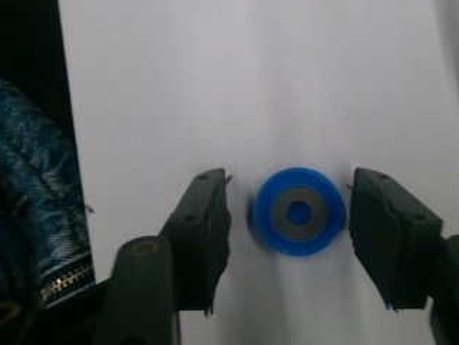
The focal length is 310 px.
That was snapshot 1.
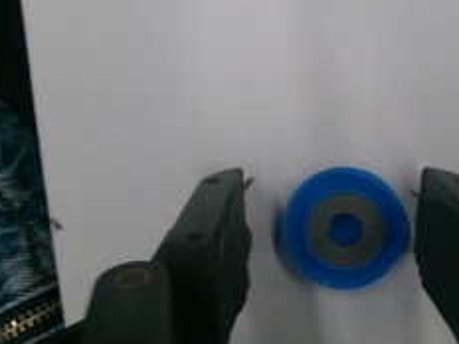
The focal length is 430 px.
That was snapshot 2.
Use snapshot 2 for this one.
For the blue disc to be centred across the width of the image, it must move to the left.
